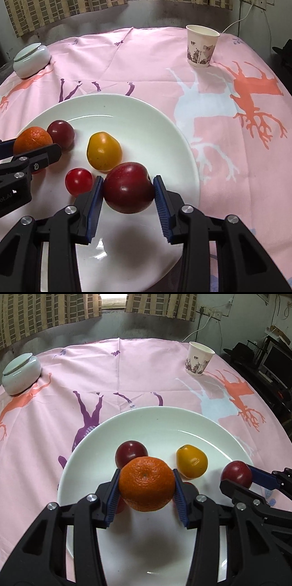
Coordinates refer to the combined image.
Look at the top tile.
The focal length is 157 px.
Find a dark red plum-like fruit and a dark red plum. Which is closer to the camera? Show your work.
Dark red plum-like fruit: pixel (61, 133), depth: about 18.1 cm
Dark red plum: pixel (128, 189), depth: about 10.4 cm
Comparison: 10.4 < 18.1
Answer: dark red plum
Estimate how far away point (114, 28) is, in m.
0.856
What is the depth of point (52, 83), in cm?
33.2
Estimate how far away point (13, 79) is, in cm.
42.3
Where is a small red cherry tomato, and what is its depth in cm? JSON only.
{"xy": [79, 181], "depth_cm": 14.6}
